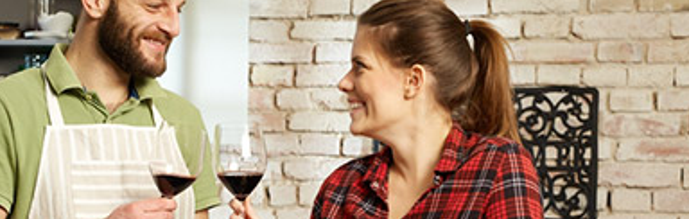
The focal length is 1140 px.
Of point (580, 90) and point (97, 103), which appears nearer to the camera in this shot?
point (97, 103)

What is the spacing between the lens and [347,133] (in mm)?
3626

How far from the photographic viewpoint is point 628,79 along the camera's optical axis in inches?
136

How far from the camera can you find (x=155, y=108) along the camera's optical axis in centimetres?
225

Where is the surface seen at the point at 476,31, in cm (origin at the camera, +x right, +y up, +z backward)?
(23, 14, -206)

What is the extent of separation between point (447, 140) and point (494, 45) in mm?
201

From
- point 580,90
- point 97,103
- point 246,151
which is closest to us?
point 246,151

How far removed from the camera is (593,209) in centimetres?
347

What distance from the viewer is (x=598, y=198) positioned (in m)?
3.49

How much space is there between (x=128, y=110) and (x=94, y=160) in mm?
125

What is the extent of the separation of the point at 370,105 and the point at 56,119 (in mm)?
593

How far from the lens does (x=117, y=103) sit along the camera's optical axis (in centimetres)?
220

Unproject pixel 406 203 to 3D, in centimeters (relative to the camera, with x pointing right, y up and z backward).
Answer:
(11, -16, -196)

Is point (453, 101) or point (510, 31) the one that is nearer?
point (453, 101)

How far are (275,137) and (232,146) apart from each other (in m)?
1.83

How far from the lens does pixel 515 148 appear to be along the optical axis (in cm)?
191

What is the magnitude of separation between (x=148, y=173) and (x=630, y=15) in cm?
182

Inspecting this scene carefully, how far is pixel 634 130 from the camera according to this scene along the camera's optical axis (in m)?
3.47

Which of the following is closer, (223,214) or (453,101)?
(453,101)

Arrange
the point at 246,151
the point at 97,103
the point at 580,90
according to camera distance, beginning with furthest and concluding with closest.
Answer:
the point at 580,90, the point at 97,103, the point at 246,151

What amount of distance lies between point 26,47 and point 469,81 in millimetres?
2081

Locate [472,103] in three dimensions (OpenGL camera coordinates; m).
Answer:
(0.23, 0.01, -2.03)

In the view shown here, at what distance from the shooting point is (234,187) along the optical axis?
1.83 meters
